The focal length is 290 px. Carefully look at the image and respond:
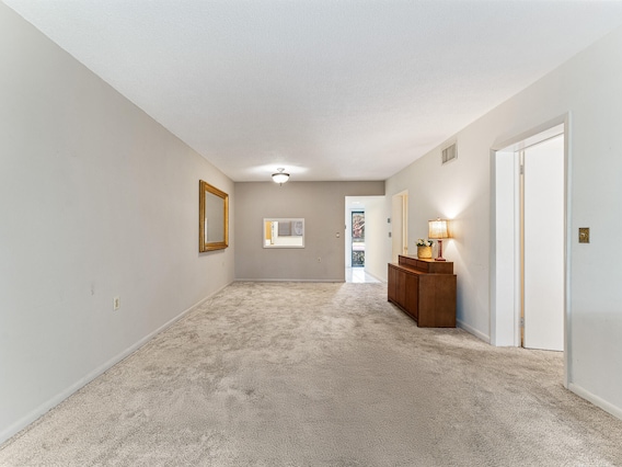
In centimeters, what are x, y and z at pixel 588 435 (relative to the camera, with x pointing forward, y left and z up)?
(184, -165, -120)

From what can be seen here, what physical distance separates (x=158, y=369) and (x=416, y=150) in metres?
4.61

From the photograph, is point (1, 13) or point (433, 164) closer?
point (1, 13)

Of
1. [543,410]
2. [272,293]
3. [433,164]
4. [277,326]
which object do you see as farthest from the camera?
[272,293]

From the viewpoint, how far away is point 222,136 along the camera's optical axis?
3.99m

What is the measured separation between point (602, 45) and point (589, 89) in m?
0.27

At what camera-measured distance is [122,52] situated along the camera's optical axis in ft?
6.86

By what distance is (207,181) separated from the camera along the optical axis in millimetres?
5324

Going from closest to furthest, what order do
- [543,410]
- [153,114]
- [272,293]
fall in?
[543,410]
[153,114]
[272,293]

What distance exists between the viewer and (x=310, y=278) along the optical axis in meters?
7.55

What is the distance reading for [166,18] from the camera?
1761 millimetres

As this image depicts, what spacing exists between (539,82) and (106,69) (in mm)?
3687

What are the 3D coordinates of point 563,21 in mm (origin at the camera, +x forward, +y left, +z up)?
(1951, -1593, 1344)

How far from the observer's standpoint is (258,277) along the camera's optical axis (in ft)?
24.6

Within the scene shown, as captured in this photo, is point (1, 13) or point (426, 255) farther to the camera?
point (426, 255)

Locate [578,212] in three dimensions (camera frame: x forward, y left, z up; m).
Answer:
(2.32, -2.00, 0.16)

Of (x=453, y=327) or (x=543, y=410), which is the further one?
(x=453, y=327)

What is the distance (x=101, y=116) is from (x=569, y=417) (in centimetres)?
419

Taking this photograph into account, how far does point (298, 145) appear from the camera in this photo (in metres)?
4.41

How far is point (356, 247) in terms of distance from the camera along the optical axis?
11834mm

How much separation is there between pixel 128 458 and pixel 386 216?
688 cm

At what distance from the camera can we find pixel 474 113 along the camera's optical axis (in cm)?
340

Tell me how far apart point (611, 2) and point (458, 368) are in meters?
2.75
